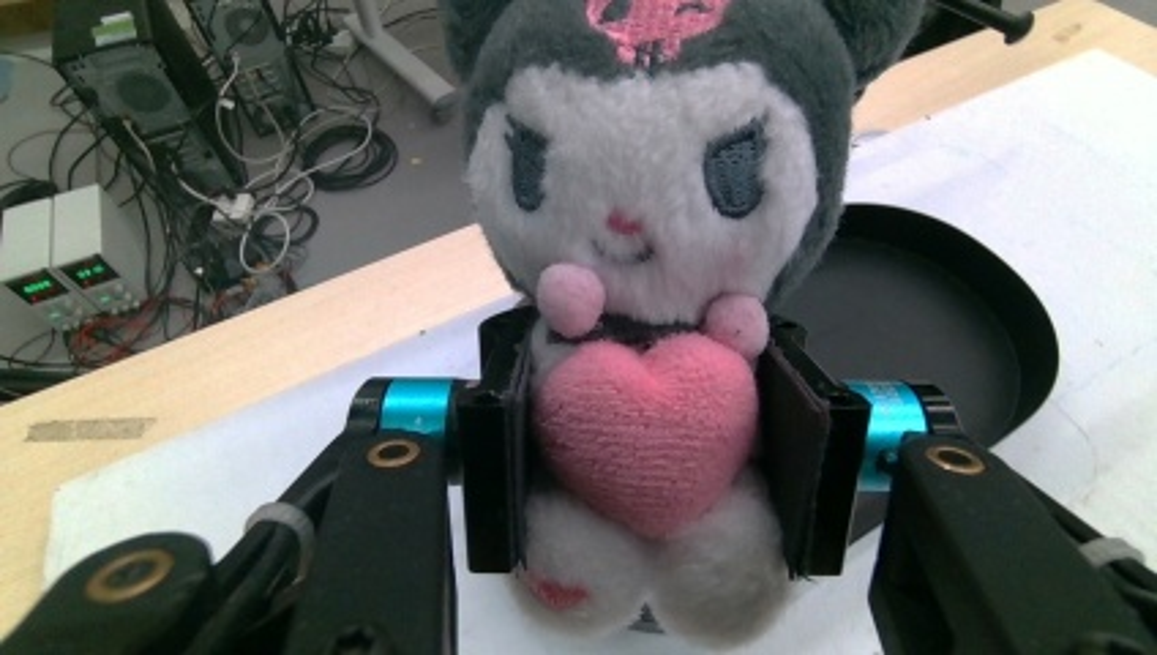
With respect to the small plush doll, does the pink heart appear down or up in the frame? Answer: Down.
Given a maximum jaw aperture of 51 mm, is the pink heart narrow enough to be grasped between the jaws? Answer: Yes.
